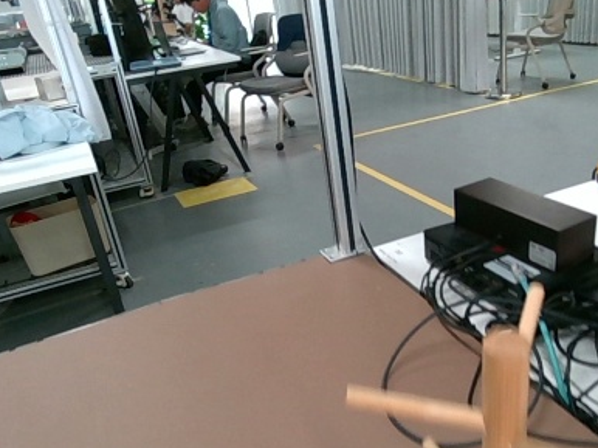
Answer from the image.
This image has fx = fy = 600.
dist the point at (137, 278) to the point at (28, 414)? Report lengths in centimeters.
205.9 cm
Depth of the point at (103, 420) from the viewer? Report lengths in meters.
0.741 m
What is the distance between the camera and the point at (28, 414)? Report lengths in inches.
30.5 in
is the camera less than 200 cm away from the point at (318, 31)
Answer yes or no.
yes
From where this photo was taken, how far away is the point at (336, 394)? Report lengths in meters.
0.721 m
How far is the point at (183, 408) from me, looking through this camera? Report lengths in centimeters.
74.0 cm
